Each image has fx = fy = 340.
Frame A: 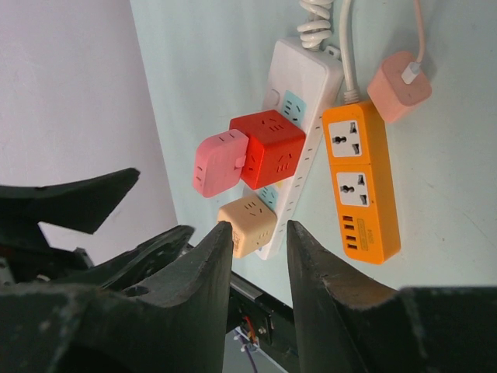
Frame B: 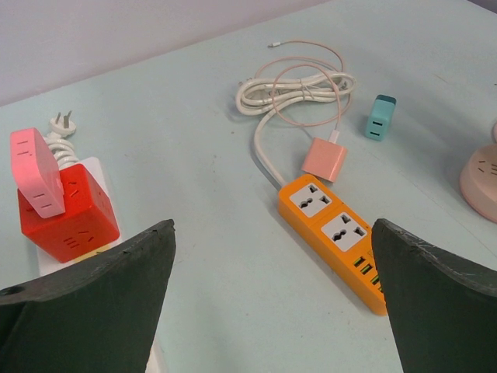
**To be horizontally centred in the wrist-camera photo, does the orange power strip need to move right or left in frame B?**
left

